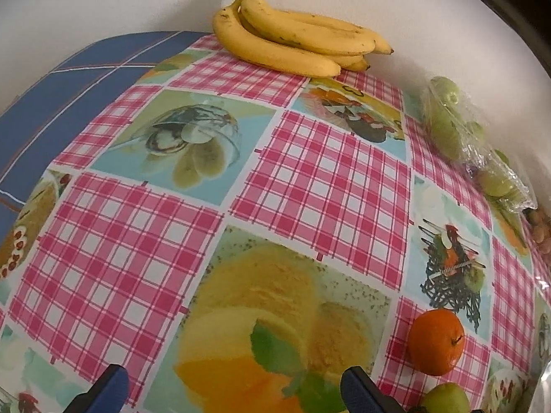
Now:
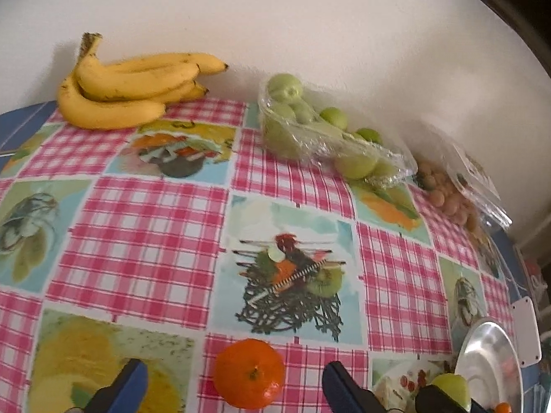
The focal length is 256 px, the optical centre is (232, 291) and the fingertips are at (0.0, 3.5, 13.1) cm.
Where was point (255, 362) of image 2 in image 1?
[456, 329]
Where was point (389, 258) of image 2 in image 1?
[509, 275]
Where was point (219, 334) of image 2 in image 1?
[408, 299]
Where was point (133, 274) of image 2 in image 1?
[337, 217]
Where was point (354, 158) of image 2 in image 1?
[499, 178]
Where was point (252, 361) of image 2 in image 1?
[454, 328]
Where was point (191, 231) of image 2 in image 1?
[387, 194]
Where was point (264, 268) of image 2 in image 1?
[439, 250]
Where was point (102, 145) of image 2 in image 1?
[275, 82]
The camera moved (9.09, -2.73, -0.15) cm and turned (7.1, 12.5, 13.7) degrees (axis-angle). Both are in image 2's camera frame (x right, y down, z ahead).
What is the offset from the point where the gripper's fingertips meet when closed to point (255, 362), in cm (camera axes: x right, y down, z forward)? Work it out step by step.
Match in image 1: (456, 329)
Lens distortion: too large to triangulate
Depth by eye ≈ 12.5 cm
Right of the camera ≈ 1.2 cm
Down from the camera ≈ 3.6 cm
From the fingertips = (right, down, depth) − fingertips = (1.2, 3.6, 12.5) − (0.0, 3.5, 13.1) = (1.2, 0.1, -0.6) cm
Would the fingertips close on that exact spot? yes
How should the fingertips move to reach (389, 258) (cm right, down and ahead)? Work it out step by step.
Match in image 1: (509, 275)
Lens distortion: too large to triangulate
Depth by eye ≈ 20.8 cm
Right of the camera ≈ 14.9 cm
Down from the camera ≈ -3.1 cm
From the fingertips = (right, down, depth) − fingertips = (14.9, -3.1, 20.8) − (0.0, 3.5, 13.1) = (14.9, -6.6, 7.7) cm
Would the fingertips close on that exact spot? no
